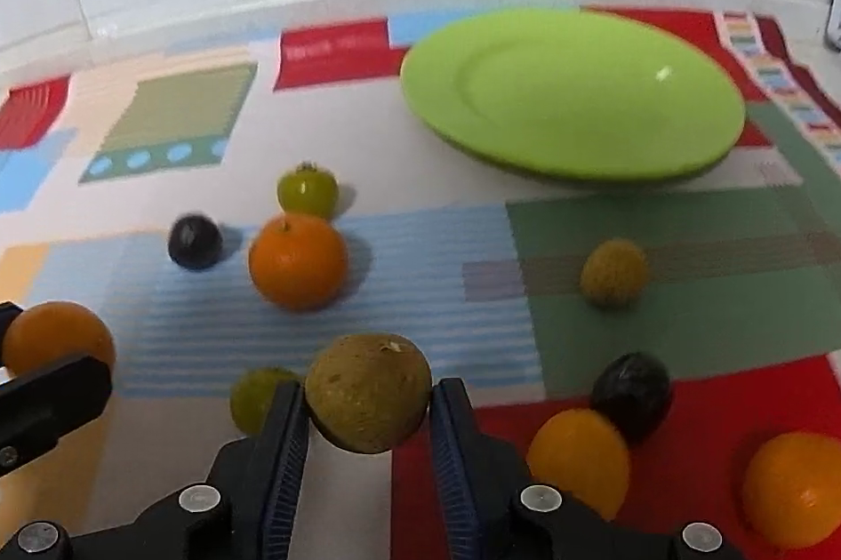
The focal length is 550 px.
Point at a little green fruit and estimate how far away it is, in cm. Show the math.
Pixel: (308, 190)
Opposite edges: (277, 184), (339, 196)
Span in the image = sqrt((339 - 277)^2 + (196 - 184)^2) = 63 px
True span ≈ 3.0 cm
Distance = focal length * true span / span in the image = 550 * 3.0 / 63 = 26.2 cm
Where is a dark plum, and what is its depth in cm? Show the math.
Pixel: (194, 242)
Opposite edges: (196, 212), (196, 271)
Span in the image = 271 - 212 = 59 px
True span ≈ 2.7 cm
Distance = focal length * true span / span in the image = 550 * 2.7 / 59 = 25.2 cm
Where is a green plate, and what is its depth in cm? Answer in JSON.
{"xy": [574, 95], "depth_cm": 31.8}
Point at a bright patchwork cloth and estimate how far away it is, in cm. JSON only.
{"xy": [672, 277], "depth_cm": 21.3}
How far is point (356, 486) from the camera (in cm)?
16.9
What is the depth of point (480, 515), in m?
0.072
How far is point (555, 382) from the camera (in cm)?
18.7
